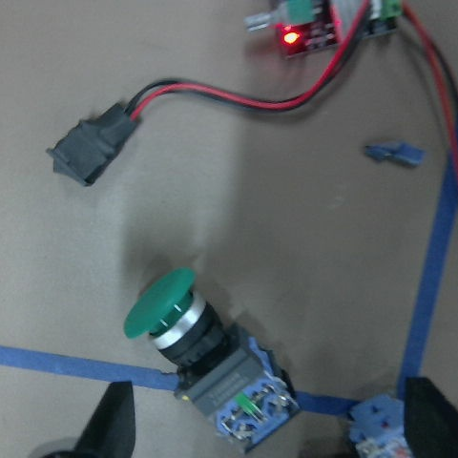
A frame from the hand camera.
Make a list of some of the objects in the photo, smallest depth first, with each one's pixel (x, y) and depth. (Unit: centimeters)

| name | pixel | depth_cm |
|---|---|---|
| green push button switch | [163, 303] | 17.6 |
| blue wire connector | [377, 428] | 19.9 |
| blue wire connector | [405, 154] | 20.2 |

